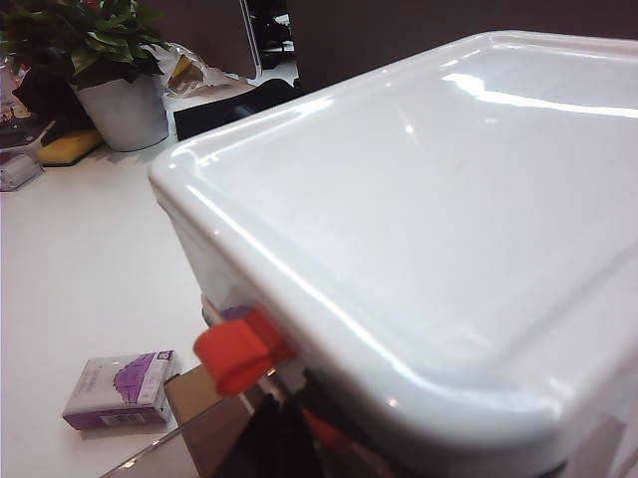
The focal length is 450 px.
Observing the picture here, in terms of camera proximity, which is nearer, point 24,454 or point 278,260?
point 278,260

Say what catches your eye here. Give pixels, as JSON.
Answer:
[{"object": "drawer", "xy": [419, 229]}]

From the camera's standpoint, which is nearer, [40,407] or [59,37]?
[40,407]

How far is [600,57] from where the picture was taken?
0.176 m

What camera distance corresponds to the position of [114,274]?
1.765ft

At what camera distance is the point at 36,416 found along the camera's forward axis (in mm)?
379

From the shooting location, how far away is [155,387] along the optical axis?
1.135 feet

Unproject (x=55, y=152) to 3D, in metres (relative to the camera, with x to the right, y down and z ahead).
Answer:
(-0.509, -0.160, 0.861)

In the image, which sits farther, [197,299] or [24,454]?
[197,299]

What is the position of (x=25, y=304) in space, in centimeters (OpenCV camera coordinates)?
(-33.8, 7.5, 51.4)

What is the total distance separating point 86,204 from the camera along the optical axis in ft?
2.317

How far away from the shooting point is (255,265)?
0.314ft

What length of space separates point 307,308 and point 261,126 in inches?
3.33

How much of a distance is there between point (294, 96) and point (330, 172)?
82.0 centimetres

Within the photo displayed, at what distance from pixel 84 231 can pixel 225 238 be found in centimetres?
61.7

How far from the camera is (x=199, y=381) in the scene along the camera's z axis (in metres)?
0.268

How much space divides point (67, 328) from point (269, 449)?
1.525ft

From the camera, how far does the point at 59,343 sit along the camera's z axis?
45.1cm
